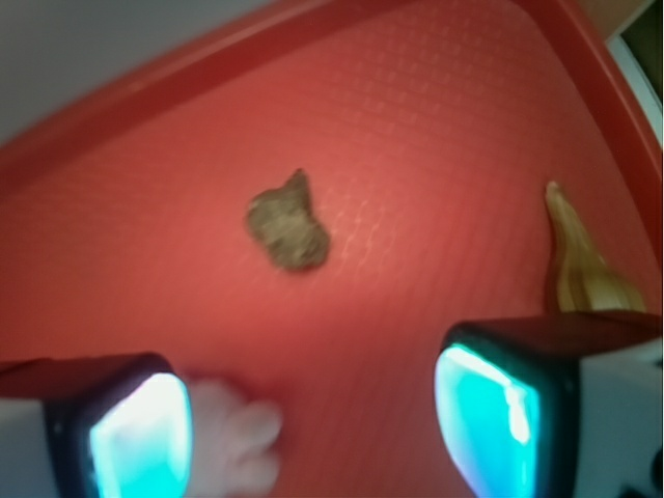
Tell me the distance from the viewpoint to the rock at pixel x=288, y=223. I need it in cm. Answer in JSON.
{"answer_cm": 12.7}
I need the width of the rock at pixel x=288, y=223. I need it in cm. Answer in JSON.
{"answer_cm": 2.5}
